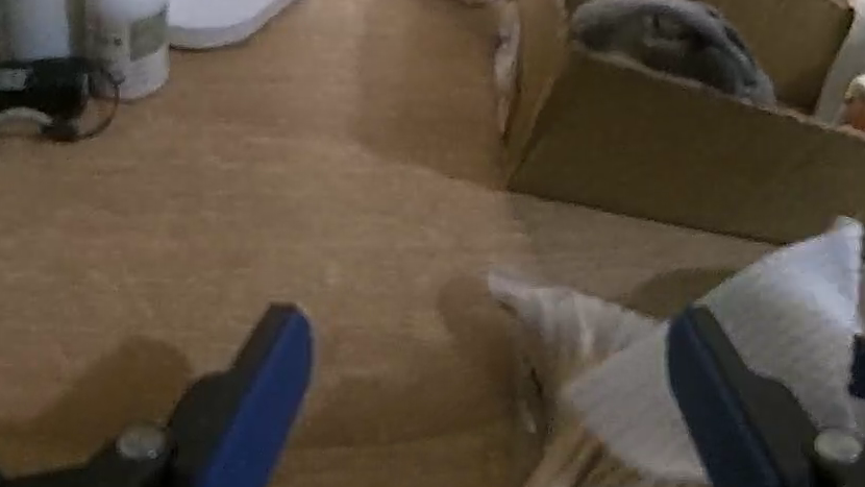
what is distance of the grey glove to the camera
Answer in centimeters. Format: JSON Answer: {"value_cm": 18.3}
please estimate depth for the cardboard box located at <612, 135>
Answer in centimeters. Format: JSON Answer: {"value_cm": 20.0}
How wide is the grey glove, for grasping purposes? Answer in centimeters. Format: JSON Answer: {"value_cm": 2.3}
